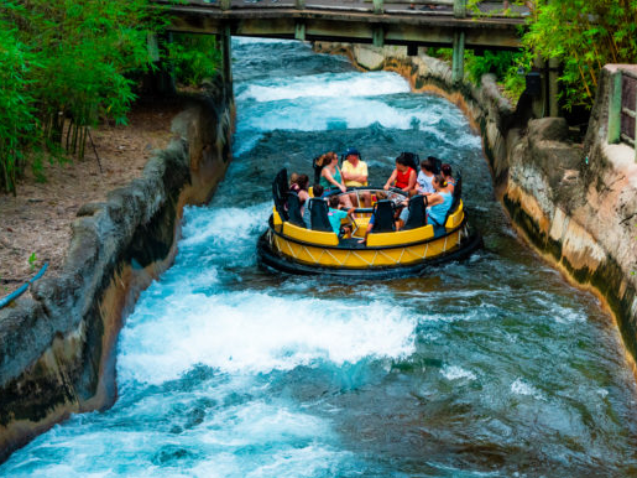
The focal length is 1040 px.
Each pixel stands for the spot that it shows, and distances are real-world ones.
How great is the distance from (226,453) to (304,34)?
9.13 meters

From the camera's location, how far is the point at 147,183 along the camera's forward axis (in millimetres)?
10944

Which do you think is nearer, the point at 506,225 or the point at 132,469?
the point at 132,469

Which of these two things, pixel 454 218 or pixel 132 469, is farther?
pixel 454 218

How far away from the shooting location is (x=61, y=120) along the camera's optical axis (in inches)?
438

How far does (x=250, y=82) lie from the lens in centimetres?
2210

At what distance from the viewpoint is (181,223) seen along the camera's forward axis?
1223cm

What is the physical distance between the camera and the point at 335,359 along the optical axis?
8.32 metres

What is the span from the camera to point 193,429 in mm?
7147

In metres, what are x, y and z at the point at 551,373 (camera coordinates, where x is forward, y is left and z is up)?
(7.79, -1.75, -1.01)

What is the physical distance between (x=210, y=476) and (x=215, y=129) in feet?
29.8

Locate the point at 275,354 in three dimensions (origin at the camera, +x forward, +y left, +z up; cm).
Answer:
(843, 35, -93)

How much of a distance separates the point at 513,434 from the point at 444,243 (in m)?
3.92

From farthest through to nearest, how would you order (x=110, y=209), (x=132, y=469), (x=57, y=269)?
1. (x=110, y=209)
2. (x=57, y=269)
3. (x=132, y=469)

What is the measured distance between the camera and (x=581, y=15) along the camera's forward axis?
35.9 ft

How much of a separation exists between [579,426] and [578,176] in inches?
162

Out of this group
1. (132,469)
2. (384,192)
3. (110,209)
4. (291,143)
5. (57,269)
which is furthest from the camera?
(291,143)

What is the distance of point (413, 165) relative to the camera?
1166 cm

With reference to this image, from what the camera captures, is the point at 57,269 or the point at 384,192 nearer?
the point at 57,269

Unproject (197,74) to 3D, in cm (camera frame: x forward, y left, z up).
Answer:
(1619, 188, 255)

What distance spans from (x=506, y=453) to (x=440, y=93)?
45.8 feet

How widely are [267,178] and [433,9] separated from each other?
3474mm

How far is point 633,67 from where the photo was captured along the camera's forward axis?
31.9ft
